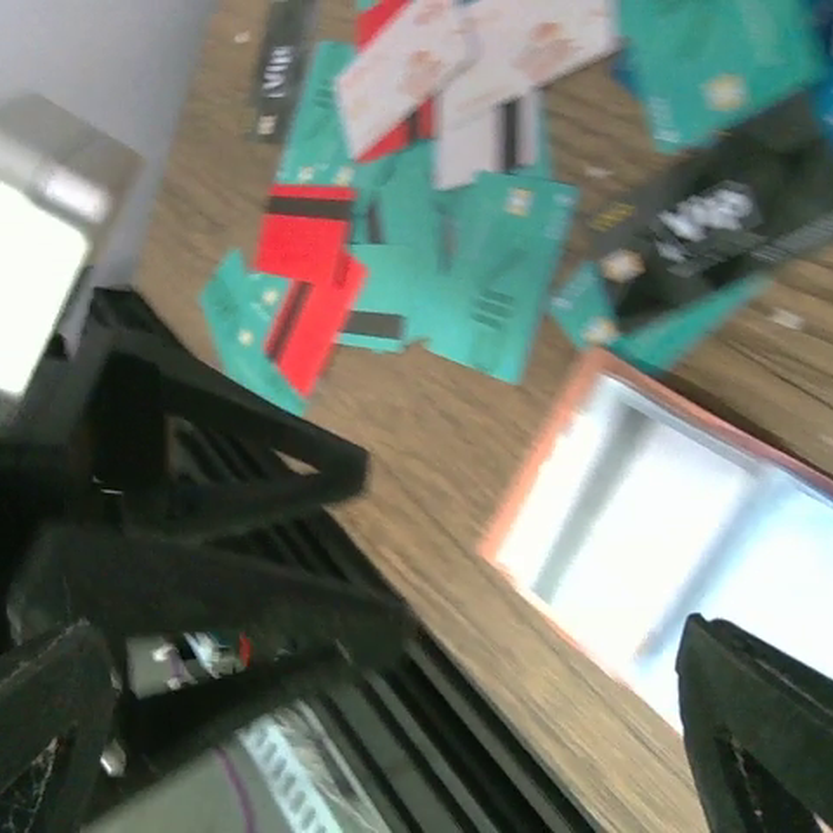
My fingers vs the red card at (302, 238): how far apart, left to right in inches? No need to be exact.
2 to the left
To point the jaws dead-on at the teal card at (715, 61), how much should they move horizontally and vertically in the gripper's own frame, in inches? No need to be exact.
5 to the right, 3 up
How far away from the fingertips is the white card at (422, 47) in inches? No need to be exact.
13
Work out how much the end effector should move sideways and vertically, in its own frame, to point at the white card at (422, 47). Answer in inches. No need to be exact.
1 to the right, 4 up
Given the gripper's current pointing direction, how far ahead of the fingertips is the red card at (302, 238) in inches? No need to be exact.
13
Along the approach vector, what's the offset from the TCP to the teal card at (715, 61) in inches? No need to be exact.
8
